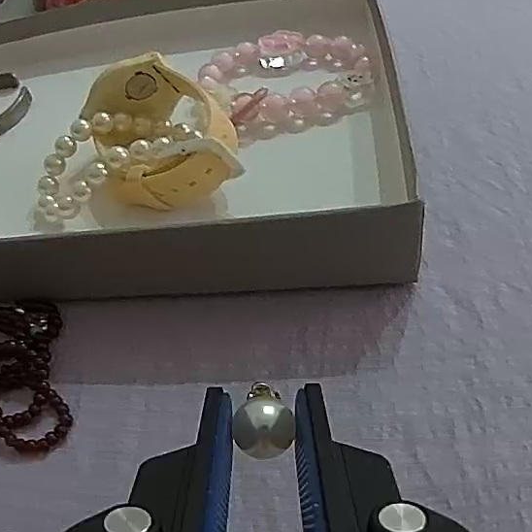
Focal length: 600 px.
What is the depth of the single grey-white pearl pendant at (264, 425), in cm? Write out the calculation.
Actual span ≈ 1.3 cm
Opposite edges: (245, 452), (283, 400)
Span in the image = √((283 - 245)² + (452 - 400)²) = 64 px
Depth = focal length · actual span / span in the image = 600 · 1.3 / 64 = 12.2 cm
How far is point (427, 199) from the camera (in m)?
0.22
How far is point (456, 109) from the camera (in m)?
0.26
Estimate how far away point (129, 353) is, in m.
0.19
